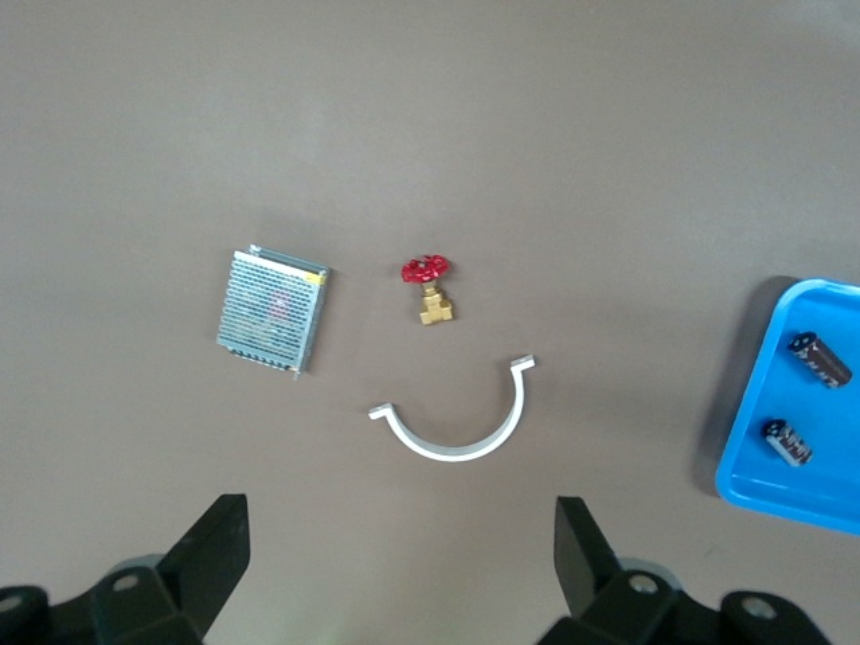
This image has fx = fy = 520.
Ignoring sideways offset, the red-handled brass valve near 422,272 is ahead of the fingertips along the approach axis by 0.40 meters.
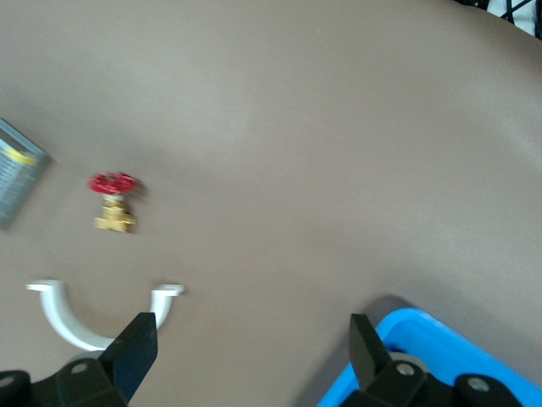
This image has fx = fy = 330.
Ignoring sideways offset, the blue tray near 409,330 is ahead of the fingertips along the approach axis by 0.25 meters.
